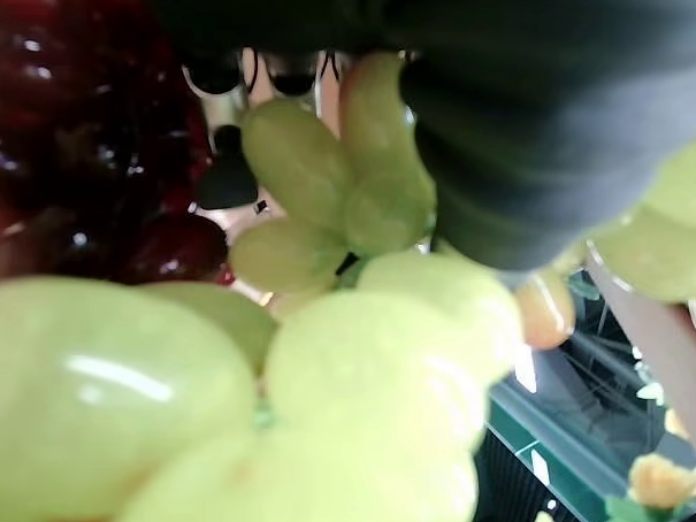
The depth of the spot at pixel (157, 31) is 0.110 meters.
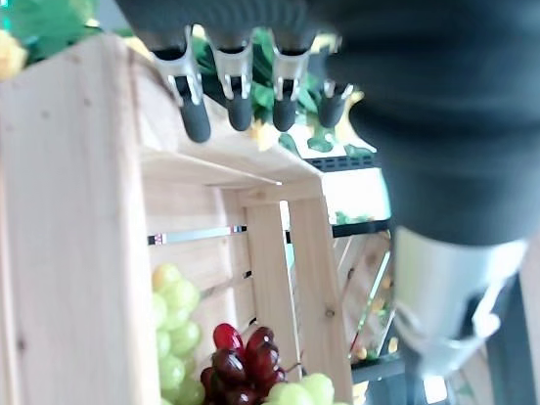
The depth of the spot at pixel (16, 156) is 0.104 meters.
